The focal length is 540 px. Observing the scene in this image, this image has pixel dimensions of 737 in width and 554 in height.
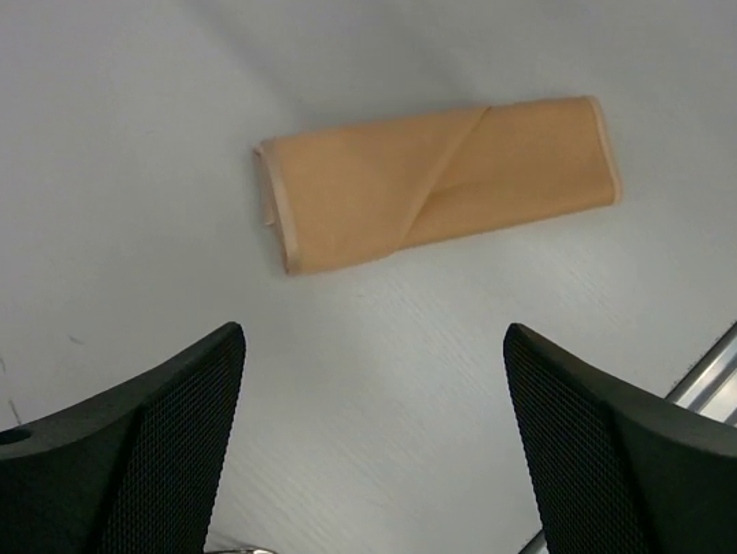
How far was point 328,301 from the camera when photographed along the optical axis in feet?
1.301

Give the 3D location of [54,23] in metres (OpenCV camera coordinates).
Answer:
(-0.231, -0.186, 0.395)

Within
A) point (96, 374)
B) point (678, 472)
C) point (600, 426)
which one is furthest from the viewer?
point (96, 374)

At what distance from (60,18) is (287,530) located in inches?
16.09

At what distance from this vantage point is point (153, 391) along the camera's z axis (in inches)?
3.75

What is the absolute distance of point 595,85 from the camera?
0.417 meters

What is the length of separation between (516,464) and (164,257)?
30.0cm

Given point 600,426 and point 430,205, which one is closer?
point 600,426

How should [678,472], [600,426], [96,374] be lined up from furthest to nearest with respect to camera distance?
[96,374], [600,426], [678,472]

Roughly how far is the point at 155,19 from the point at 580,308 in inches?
15.28

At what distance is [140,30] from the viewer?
398mm

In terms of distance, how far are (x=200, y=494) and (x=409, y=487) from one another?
0.307 m

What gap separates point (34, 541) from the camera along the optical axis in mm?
63

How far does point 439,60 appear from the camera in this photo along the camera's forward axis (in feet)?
1.346

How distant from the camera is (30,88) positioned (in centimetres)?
39.1

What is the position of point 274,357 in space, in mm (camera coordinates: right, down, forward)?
(-68, 58, 392)

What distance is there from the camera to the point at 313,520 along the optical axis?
389 millimetres

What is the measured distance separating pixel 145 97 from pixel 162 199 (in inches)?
3.01

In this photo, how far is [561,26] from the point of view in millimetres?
417

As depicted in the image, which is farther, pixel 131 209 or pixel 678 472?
pixel 131 209

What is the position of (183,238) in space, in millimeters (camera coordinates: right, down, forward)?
(-134, -28, 393)

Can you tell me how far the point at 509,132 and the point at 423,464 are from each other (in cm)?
25.3

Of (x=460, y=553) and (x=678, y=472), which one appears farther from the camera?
(x=460, y=553)
